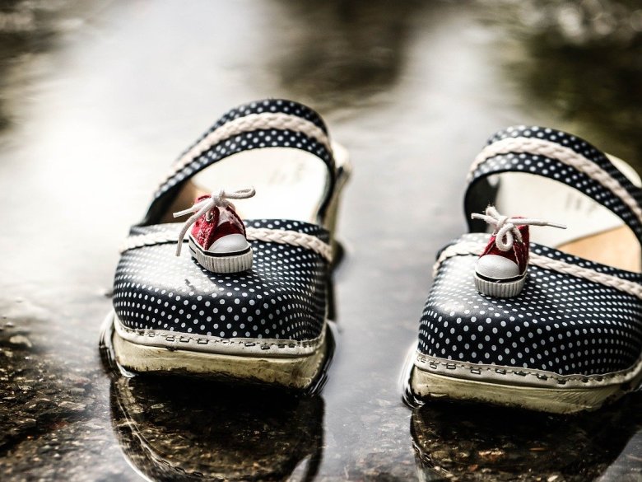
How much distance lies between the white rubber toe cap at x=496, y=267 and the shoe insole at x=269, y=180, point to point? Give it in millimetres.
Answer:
200 mm
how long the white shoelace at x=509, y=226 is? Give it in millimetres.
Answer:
42 mm
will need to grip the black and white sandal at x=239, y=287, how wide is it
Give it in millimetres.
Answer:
89 mm
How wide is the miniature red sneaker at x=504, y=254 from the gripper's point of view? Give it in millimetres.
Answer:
20 mm
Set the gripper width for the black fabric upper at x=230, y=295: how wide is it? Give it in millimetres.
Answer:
93 mm
